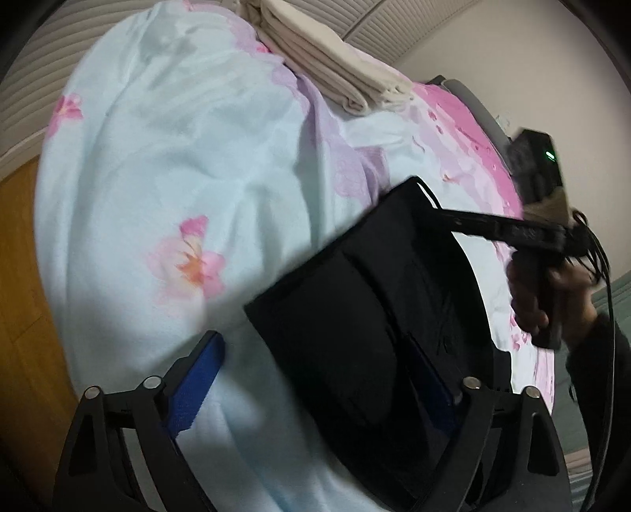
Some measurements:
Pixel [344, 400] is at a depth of 10cm.
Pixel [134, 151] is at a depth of 11cm.
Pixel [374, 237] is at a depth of 15cm.
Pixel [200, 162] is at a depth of 14cm.
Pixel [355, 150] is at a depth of 24cm.
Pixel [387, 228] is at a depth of 17cm.
